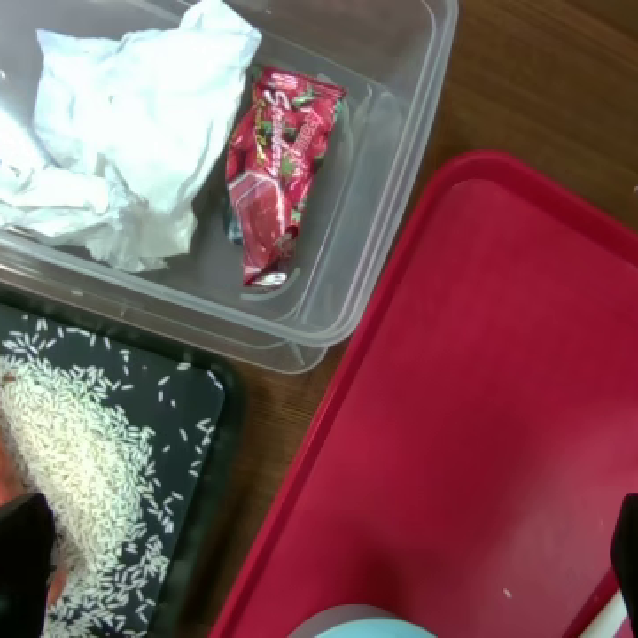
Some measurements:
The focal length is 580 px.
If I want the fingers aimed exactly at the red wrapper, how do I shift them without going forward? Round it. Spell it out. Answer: Three centimetres to the left, then two centimetres up
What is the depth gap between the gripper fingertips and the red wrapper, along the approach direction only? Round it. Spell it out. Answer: Twenty-seven centimetres
